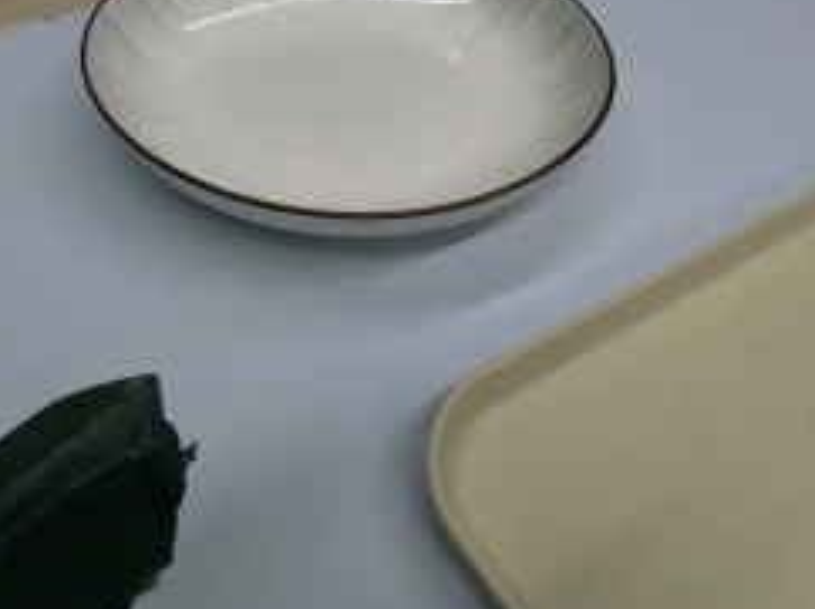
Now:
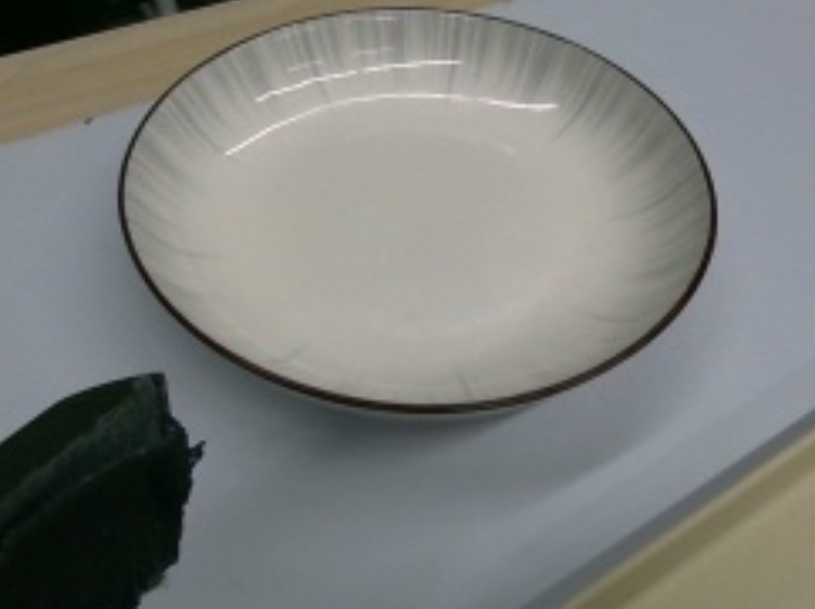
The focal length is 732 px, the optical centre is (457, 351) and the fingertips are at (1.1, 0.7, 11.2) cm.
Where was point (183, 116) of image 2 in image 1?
[139, 0]
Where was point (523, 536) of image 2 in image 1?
[444, 339]
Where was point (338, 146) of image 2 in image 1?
[283, 37]
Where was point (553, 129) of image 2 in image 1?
[482, 26]
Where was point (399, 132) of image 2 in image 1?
[339, 27]
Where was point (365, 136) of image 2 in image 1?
[308, 29]
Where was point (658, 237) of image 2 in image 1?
[567, 108]
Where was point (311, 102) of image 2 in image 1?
out of view
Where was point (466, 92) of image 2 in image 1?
out of view
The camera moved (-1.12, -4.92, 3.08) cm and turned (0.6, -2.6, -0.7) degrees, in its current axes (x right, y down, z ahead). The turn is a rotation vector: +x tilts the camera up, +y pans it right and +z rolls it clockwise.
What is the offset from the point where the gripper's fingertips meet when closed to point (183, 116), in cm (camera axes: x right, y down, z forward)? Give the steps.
Same point in image 1: (139, 0)
Lens distortion: small
Corrected for the turn = (139, 0) rotated by (-0.6, 2.6, 0.7) degrees = (183, 12)
Disparity in y = 12 - 116 = -104 px
Pixels from centre = 12 - 351 = -339 px
Depth = (focal length · move down - pixels from centre · move ahead) / disparity = (732 · (-4.92) - (-339) · 3.08) / (-104) = (-3601.44 - (-1044.12)) / (-104) = -2557.32 / (-104) = 24.6 cm
Right of the camera = (x - centre x) · depth / focal length = (183 - 457) · 24.6 / 732 = -9.2 cm
Down from the camera = (y - centre y) · depth / focal length = (116 - 351) · 24.6 / 732 = -7.9 cm
Offset = (right, down, depth) - fingertips = (-9.2, -7.9, 24.6) - (1.1, 0.7, 11.2) = (-10.3, -8.6, 13.4) cm
Would the fingertips close on that exact spot? no
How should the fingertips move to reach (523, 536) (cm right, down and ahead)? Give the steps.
Same point in image 1: (444, 339)
Lens distortion: small
Corrected for the turn = (444, 339) rotated by (-0.6, 2.6, 0.7) degrees = (477, 347)
Disparity in y = 347 - 536 = -189 px
Pixels from centre = 347 - 351 = -4 px
Depth = (focal length · move down - pixels from centre · move ahead) / disparity = (732 · (-4.92) - (-4) · 3.08) / (-189) = (-3601.44 - (-12.32)) / (-189) = -3589.12 / (-189) = 19.0 cm
Right of the camera = (x - centre x) · depth / focal length = (523 - 457) · 19.0 / 732 = 1.7 cm
Down from the camera = (y - centre y) · depth / focal length = (536 - 351) · 19.0 / 732 = 4.8 cm
Offset = (right, down, depth) - fingertips = (1.7, 4.8, 19.0) - (1.1, 0.7, 11.2) = (0.6, 4.1, 7.8) cm
Would the fingertips close on that exact spot? no
